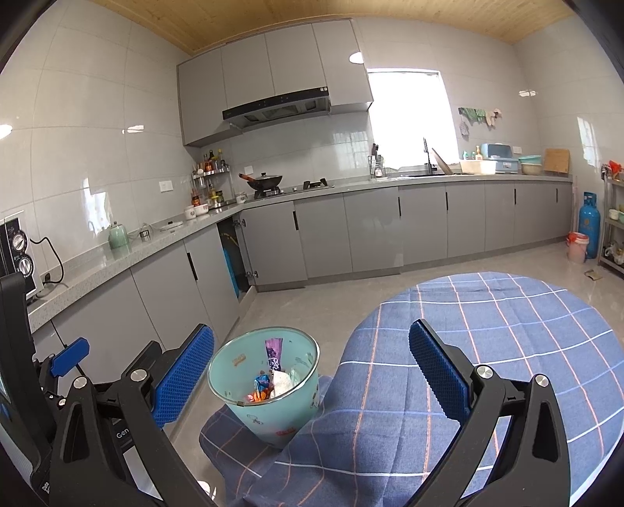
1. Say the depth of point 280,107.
1755 millimeters.
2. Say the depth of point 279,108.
1785 millimeters.
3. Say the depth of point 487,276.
500 millimeters.
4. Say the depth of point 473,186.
1646 millimeters.
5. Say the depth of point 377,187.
1735 millimeters.
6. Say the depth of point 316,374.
392 millimeters.
